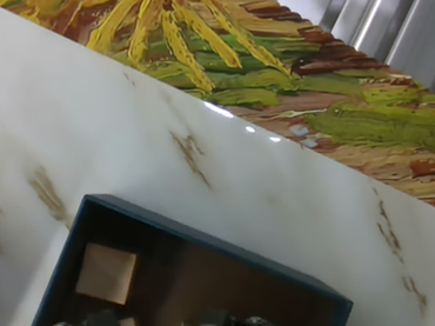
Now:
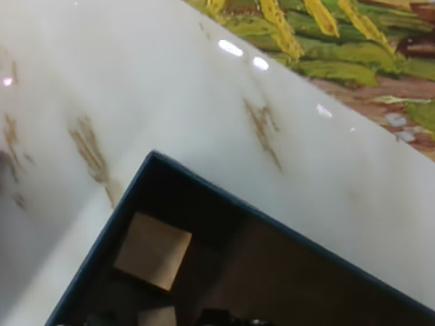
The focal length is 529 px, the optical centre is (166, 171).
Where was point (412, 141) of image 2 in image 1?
[315, 147]
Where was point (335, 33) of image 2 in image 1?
[238, 65]
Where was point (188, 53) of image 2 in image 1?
[118, 100]
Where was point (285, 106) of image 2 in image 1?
[205, 133]
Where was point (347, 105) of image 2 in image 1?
[256, 124]
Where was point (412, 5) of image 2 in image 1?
[299, 30]
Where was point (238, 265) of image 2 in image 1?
[185, 272]
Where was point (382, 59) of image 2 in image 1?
[280, 81]
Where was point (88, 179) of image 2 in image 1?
[50, 219]
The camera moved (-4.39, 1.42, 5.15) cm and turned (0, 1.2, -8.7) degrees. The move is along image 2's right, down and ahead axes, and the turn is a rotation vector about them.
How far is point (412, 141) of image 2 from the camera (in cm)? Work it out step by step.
Same point in image 1: (315, 147)
Lens distortion: small
Without the rotation = (315, 147) rotated by (0, -1.2, 8.7) degrees = (305, 169)
Parallax in x = 305 - 412 = -107 px
Pixels from centre = 305 - 166 = 139 px
Depth = (focal length × move right - pixels from centre × move ahead) / parallax = (529 × (-4.39) - 139 × 5.15) / (-107) = (-2322.31 - 715.85) / (-107) = -3038.16 / (-107) = 28.4 cm
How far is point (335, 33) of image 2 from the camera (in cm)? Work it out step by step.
Same point in image 1: (238, 65)
Lens distortion: small
Without the rotation = (238, 65) rotated by (0, -1.2, 8.7) degrees = (242, 77)
Parallax in x = 242 - 335 = -93 px
Pixels from centre = 242 - 166 = 76 px
Depth = (focal length × move right - pixels from centre × move ahead) / parallax = (529 × (-4.39) - 76 × 5.15) / (-93) = (-2322.31 - 391.4) / (-93) = -2713.71 / (-93) = 29.2 cm
